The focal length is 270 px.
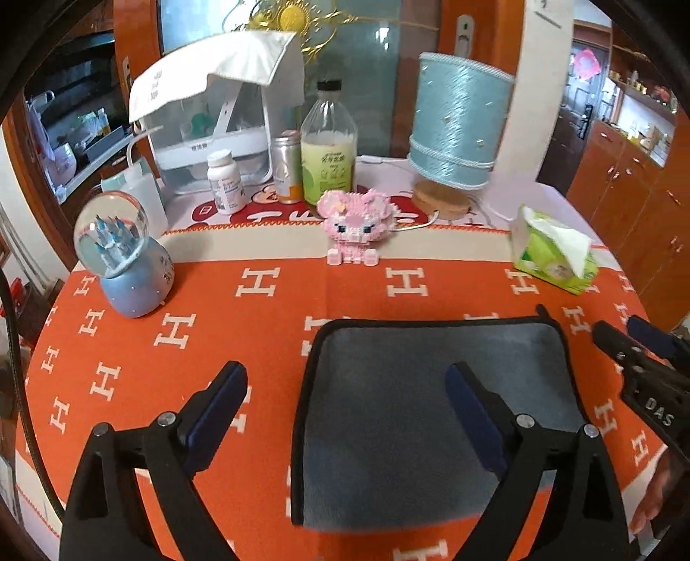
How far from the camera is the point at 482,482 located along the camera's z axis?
0.153 metres

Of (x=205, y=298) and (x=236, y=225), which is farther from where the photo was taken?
(x=236, y=225)

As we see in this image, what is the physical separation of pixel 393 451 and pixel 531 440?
14.6 centimetres

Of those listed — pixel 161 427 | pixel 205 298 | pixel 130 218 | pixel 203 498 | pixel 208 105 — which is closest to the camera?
pixel 161 427

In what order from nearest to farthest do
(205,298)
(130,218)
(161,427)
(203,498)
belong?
(161,427)
(203,498)
(130,218)
(205,298)

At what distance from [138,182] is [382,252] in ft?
1.243

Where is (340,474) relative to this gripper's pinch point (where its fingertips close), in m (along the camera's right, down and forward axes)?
(-0.002, 0.098, 0.031)

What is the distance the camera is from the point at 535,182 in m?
0.542

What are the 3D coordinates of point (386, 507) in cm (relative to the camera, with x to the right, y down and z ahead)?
(3.2, 15.8, 14.6)

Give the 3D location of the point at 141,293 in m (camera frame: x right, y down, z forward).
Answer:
(-0.229, 0.001, 0.237)

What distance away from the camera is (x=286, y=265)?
0.316 meters

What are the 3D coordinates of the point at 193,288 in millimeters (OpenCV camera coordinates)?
(-185, -6, 291)

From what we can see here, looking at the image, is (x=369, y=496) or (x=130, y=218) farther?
(x=130, y=218)

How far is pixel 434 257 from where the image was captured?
0.328 m

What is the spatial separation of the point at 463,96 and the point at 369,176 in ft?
0.835

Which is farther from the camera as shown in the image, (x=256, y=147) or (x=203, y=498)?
(x=256, y=147)

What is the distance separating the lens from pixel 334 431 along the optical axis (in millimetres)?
186

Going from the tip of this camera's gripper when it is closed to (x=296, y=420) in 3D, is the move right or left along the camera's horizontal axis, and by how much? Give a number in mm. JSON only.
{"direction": "left", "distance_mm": 37}

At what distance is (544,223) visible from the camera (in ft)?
0.898

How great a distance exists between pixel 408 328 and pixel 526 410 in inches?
5.90

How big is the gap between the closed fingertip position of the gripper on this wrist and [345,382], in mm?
95

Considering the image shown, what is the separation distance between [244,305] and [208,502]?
207 millimetres

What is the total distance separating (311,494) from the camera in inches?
5.73

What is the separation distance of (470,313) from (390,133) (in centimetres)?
48.0

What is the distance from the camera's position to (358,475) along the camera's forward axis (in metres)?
0.163

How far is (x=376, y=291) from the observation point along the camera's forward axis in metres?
0.292

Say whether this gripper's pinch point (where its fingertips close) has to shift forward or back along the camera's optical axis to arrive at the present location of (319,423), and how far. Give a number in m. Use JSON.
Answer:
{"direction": "forward", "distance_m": 0.060}
